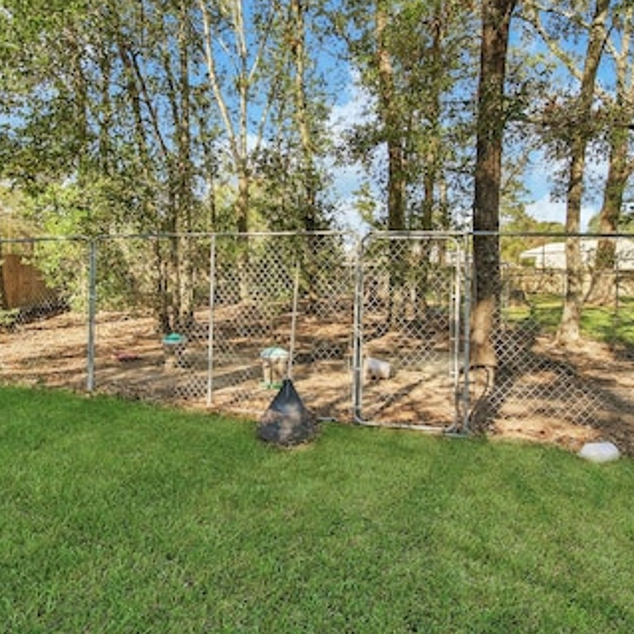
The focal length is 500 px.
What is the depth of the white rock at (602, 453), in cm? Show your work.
Opposite edges: (577, 454), (620, 452)
True size ≈ 33.2 cm
Size in pixels = √((620 - 577)² + (454 - 452)²) = 43 px
Distance = focal length × true size / size in pixels = 500 × 33.2 / 43 = 386.0 cm
